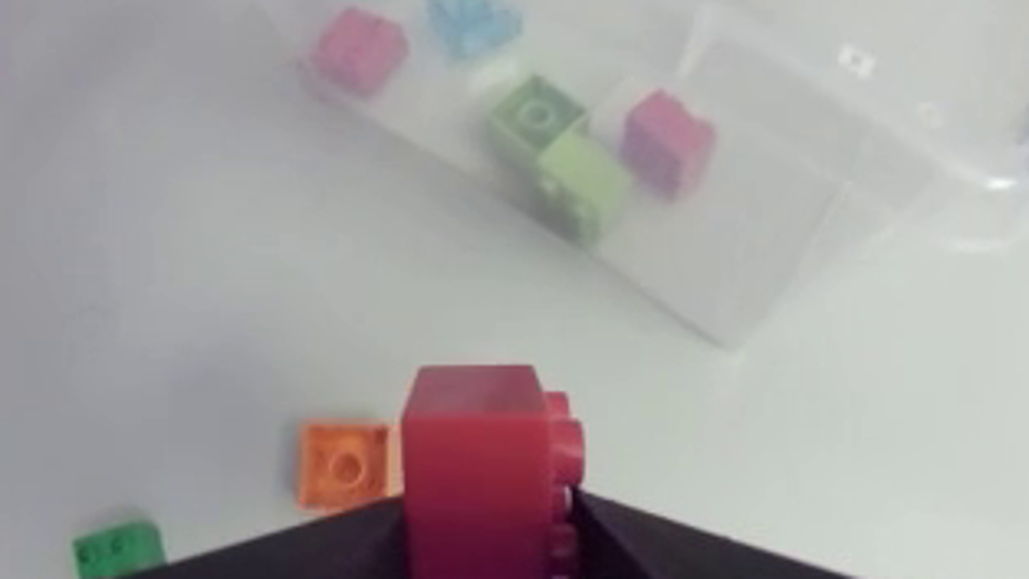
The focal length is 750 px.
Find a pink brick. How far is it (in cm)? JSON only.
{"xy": [359, 47], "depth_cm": 25.4}
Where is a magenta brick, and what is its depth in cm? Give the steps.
Position in the image: (672, 136)
Edge pixels: (625, 116), (702, 172)
Size in pixels = sqrt((702 - 625)^2 + (172 - 116)^2) = 95 px
Real size ≈ 2.4 cm
Distance = focal length * real size / size in pixels = 750 * 2.4 / 95 = 18.9 cm
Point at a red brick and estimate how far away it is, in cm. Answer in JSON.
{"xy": [481, 449], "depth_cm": 9.7}
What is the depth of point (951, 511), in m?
0.25
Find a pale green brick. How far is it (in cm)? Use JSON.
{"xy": [586, 179], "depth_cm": 23.5}
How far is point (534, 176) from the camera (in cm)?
26.3
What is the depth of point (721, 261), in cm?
22.0
